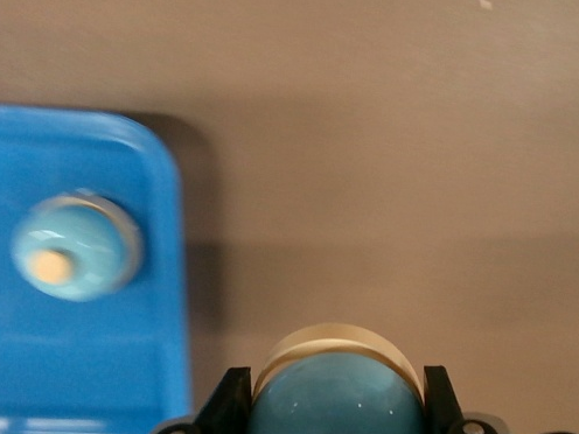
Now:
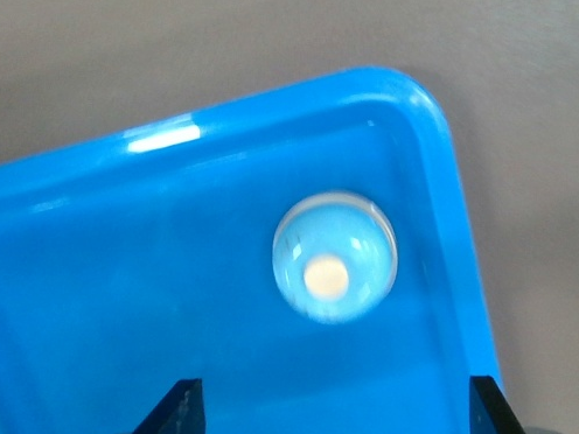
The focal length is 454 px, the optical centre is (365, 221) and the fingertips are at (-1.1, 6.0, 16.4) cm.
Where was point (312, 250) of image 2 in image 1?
[43, 244]
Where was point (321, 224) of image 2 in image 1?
[58, 224]
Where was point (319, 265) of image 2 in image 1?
[46, 257]
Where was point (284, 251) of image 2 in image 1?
[21, 239]
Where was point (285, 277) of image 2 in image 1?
[18, 258]
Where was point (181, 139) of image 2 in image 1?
out of view
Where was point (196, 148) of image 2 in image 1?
out of view
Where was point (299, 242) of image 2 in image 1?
[35, 235]
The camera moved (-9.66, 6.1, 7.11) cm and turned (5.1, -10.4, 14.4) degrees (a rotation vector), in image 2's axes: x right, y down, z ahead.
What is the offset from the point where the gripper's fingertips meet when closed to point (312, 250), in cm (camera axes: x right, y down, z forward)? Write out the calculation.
Match in image 1: (43, 244)
Lens distortion: small
Corrected for the turn = (43, 244) rotated by (-5.1, 10.4, -14.4) degrees = (168, 343)
Shift in x = 168 - 312 = -144 px
Pixels from centre = 168 - 365 = -197 px
Depth = (focal length · move right - pixels from centre · move ahead) / shift = (454 · (-9.66) - (-197) · 7.11) / (-144) = (-4385.64 - (-1400.67)) / (-144) = -2984.97 / (-144) = 20.7 cm
Right of the camera = (x - centre x) · depth / focal length = (312 - 365) · 20.7 / 454 = -2.4 cm
Down from the camera = (y - centre y) · depth / focal length = (250 - 221) · 20.7 / 454 = 1.3 cm
From the fingertips = (right, down, depth) - fingertips = (-2.4, 1.3, 20.7) - (-1.1, 6.0, 16.4) = (-1.3, -4.7, 4.3) cm
Would the fingertips close on that exact spot? no
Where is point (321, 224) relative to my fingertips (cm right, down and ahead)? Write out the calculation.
Match in image 1: (58, 224)
Lens distortion: small
Corrected for the turn = (58, 224) rotated by (-5.1, 10.4, -14.4) degrees = (177, 322)
Shift in x = 177 - 321 = -144 px
Pixels from centre = 177 - 365 = -188 px
Depth = (focal length · move right - pixels from centre · move ahead) / shift = (454 · (-9.66) - (-188) · 7.11) / (-144) = (-4385.64 - (-1336.68)) / (-144) = -3048.96 / (-144) = 21.2 cm
Right of the camera = (x - centre x) · depth / focal length = (321 - 365) · 21.2 / 454 = -2.1 cm
Down from the camera = (y - centre y) · depth / focal length = (224 - 221) · 21.2 / 454 = 0.1 cm
From the fingertips = (right, down, depth) - fingertips = (-2.1, 0.1, 21.2) - (-1.1, 6.0, 16.4) = (-1.0, -5.9, 4.8) cm
Would the fingertips close on that exact spot? no
